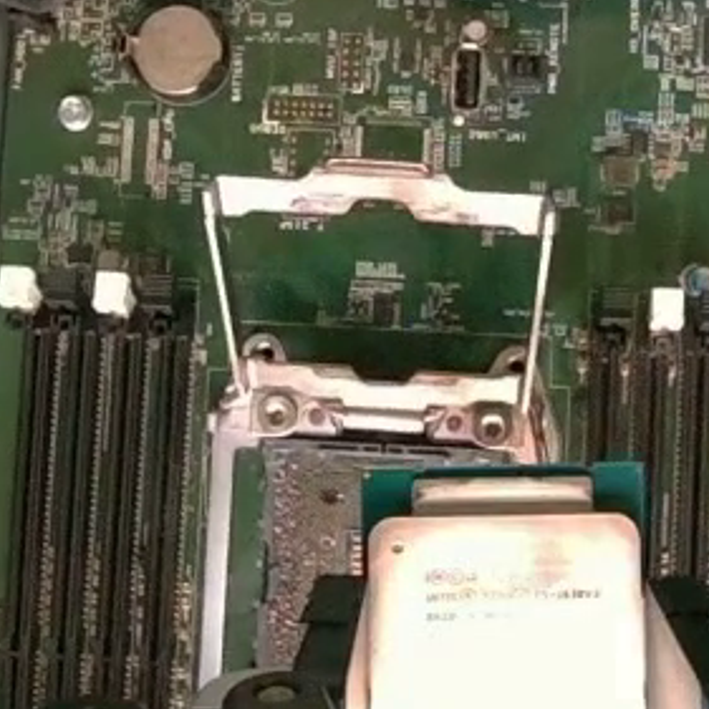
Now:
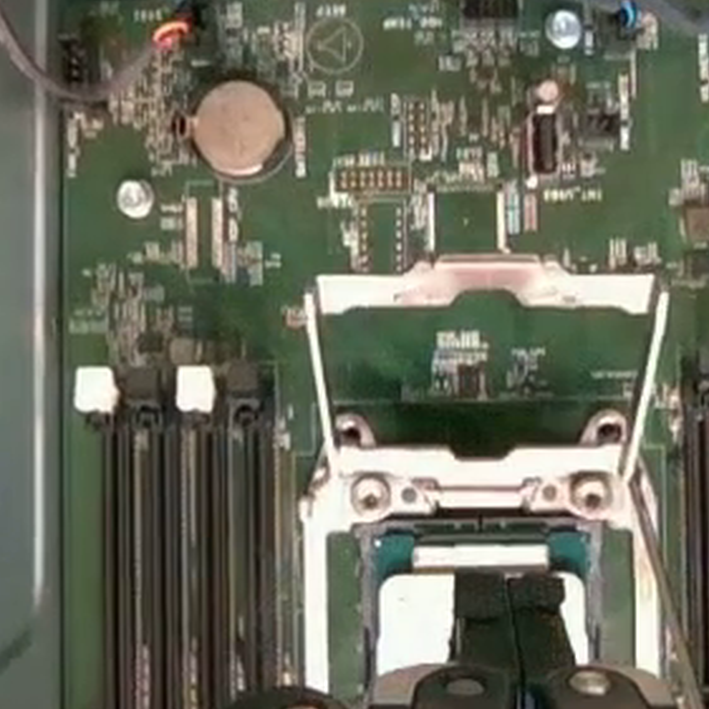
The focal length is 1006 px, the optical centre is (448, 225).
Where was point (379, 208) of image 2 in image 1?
[309, 136]
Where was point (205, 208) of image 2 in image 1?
[142, 127]
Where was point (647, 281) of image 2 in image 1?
[536, 201]
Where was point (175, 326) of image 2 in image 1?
[104, 239]
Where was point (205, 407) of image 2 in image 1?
[121, 312]
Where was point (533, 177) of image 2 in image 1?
[458, 115]
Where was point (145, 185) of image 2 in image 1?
[85, 100]
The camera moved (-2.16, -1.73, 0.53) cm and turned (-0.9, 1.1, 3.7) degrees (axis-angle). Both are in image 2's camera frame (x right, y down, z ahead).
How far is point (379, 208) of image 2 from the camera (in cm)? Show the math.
Match in image 1: (309, 136)
Lens distortion: small
Without the rotation = (309, 136) rotated by (0.9, -1.1, -3.7) degrees = (283, 130)
Parallax in x = 283 - 379 = -96 px
Pixels from centre = 283 - 448 = -165 px
Depth = (focal length * move right - pixels from centre * move ahead) / parallax = (1006 * (-2.16) - (-165) * 0.53) / (-96) = (-2172.96 - (-87.45)) / (-96) = -2085.51 / (-96) = 21.7 cm
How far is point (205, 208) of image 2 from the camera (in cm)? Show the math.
Match in image 1: (142, 127)
Lens distortion: small
Without the rotation = (142, 127) rotated by (0.9, -1.1, -3.7) degrees = (114, 131)
Parallax in x = 114 - 205 = -91 px
Pixels from centre = 114 - 448 = -334 px
Depth = (focal length * move right - pixels from centre * move ahead) / parallax = (1006 * (-2.16) - (-334) * 0.53) / (-91) = (-2172.96 - (-177.02)) / (-91) = -1995.94 / (-91) = 21.9 cm
